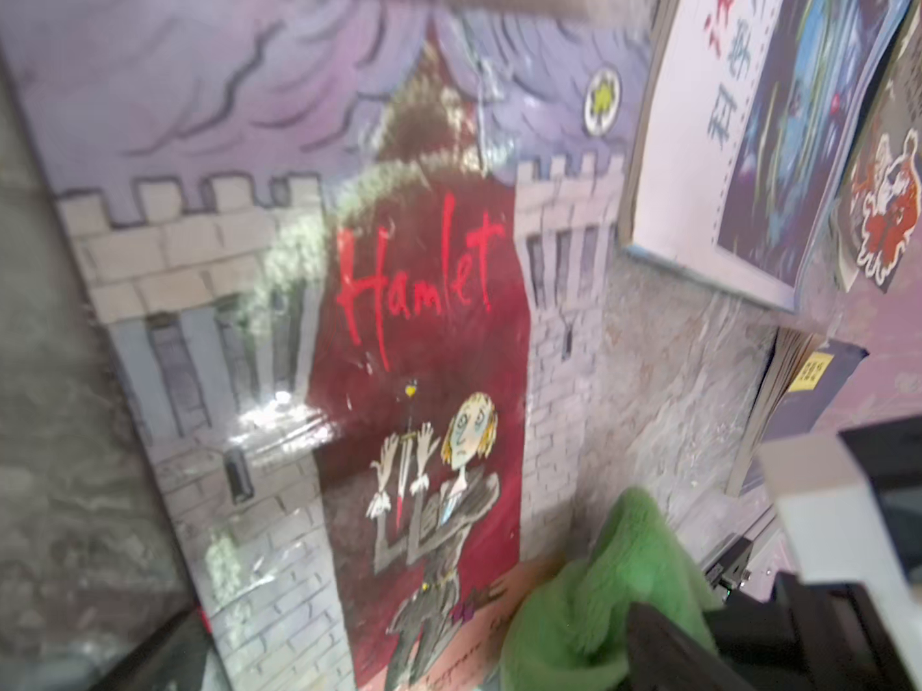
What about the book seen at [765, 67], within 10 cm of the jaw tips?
no

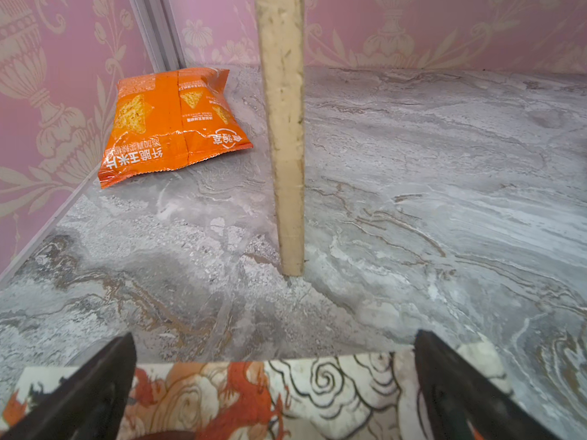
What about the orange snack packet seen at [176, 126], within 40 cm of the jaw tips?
yes

